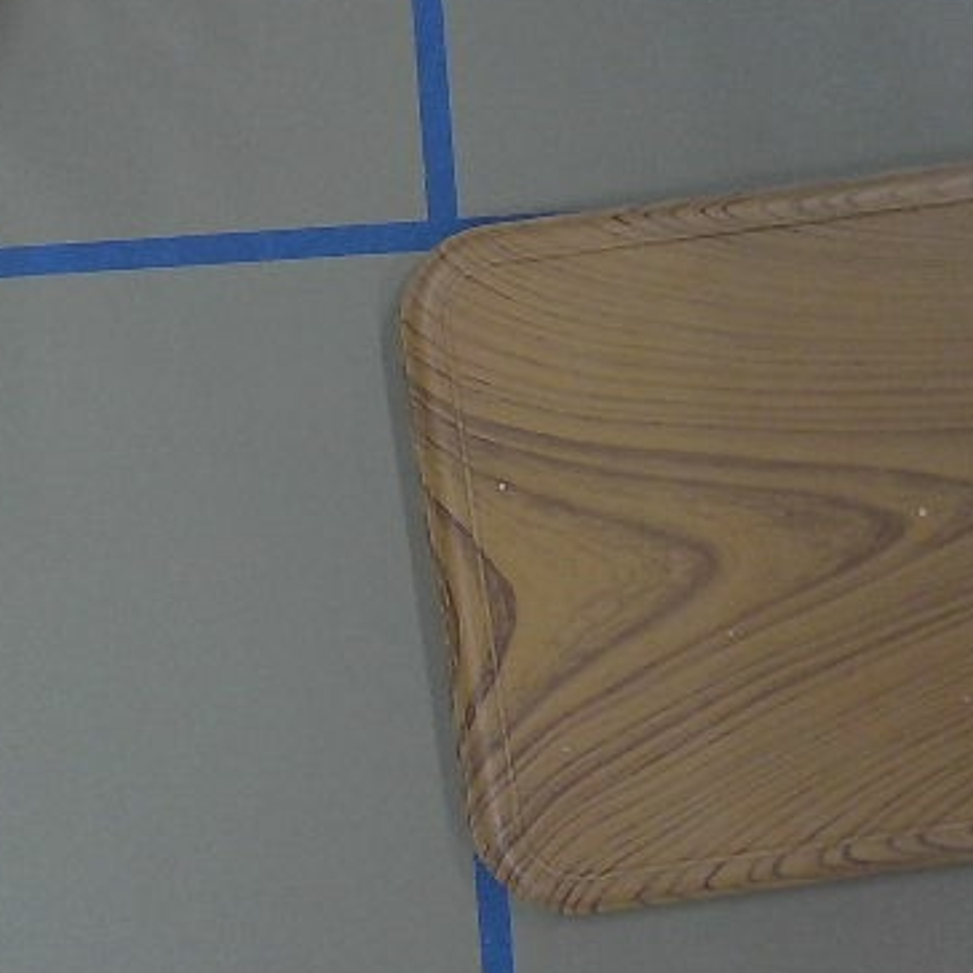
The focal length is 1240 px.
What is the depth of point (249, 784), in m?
0.394
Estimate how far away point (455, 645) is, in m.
0.388
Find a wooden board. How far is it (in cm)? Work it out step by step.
Pixel: (784, 549)
Edge pixels: (769, 195), (859, 876)
Span in the image = √((859 - 769)² + (876 - 195)²) = 687 px
Actual span ≈ 21.3 cm
Depth = focal length · actual span / span in the image = 1240 · 21.3 / 687 = 38.4 cm
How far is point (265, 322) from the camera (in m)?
0.405
